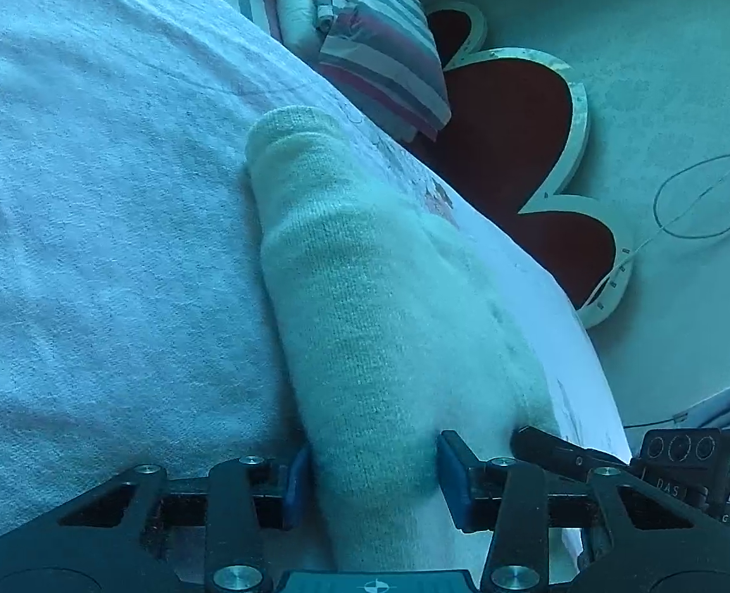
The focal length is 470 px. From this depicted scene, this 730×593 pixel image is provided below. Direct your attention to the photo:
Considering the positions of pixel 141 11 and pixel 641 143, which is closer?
pixel 141 11

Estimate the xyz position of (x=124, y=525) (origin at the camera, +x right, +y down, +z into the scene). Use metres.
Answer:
(-0.043, 0.039, 0.068)

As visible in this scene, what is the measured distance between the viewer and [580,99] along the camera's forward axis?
1.298 meters

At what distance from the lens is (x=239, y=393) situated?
13.4 cm

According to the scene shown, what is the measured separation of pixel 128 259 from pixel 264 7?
4.412 ft

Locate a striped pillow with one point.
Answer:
(377, 36)

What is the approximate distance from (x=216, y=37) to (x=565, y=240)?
4.015 feet

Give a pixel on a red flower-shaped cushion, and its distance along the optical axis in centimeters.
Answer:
[510, 142], 142.0 centimeters

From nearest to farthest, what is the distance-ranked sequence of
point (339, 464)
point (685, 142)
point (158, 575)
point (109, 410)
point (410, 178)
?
point (158, 575) → point (109, 410) → point (339, 464) → point (410, 178) → point (685, 142)

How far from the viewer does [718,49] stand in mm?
1103

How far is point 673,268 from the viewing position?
1129mm

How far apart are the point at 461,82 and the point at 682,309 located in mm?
1070

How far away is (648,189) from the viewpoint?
1.210 m

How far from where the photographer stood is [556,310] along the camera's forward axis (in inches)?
27.53

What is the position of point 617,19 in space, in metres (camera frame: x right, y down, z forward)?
(0.915, -1.046, 1.350)

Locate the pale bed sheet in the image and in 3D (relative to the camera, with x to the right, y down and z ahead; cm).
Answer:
(28,174), at (-8.9, -3.4, 9.9)

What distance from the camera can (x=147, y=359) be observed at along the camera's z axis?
111 mm

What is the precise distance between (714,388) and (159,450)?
1.337 metres

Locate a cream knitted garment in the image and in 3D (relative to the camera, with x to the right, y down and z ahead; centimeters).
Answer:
[370,302], at (0.1, 0.2, 13.8)

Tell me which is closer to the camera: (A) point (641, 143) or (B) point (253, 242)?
(B) point (253, 242)

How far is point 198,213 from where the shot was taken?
0.152m
